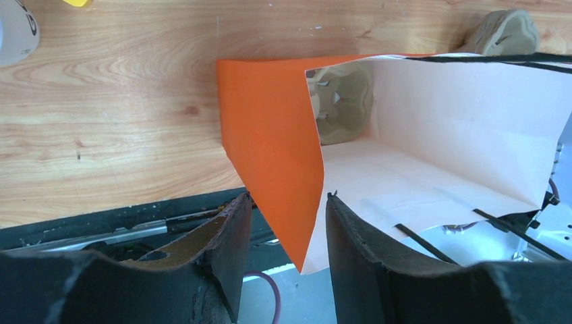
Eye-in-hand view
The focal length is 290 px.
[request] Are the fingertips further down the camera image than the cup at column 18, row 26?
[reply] yes
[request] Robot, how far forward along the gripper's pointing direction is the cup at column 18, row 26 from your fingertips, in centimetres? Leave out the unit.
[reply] 15.1
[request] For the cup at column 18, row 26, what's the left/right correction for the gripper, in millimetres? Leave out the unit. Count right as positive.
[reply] -218
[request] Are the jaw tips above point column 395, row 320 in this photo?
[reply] yes
